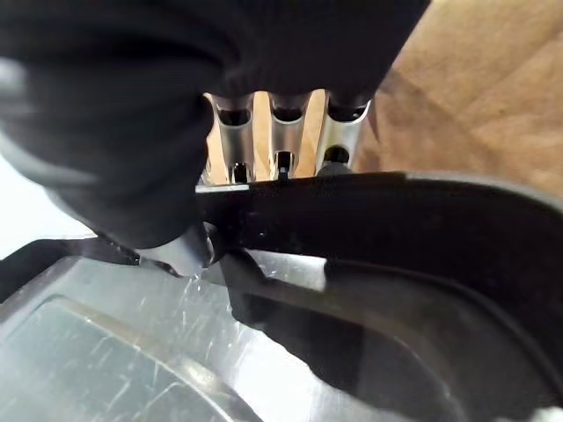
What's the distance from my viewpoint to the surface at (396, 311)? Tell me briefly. The camera sees the surface at (396, 311) at a depth of 0.099 m.
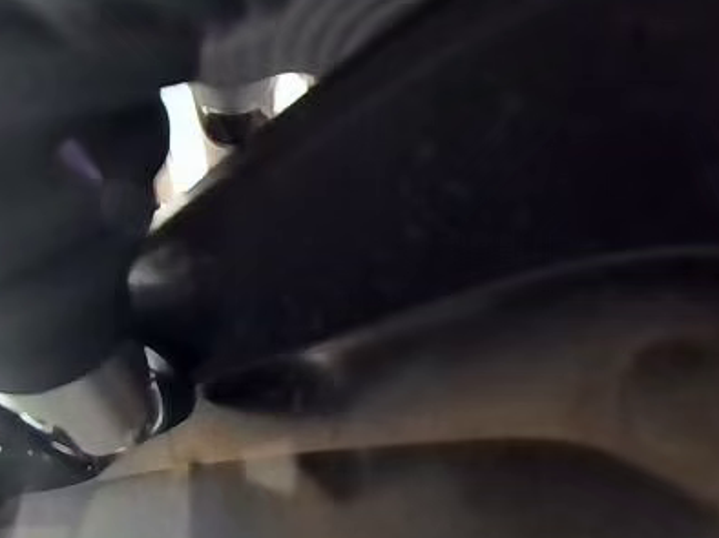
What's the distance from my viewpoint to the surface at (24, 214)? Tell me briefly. The camera sees the surface at (24, 214) at a depth of 0.061 m.
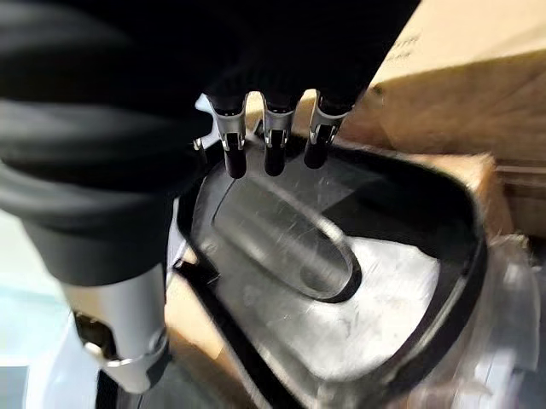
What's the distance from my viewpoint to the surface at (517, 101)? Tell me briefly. The camera sees the surface at (517, 101) at a depth of 0.146 m.
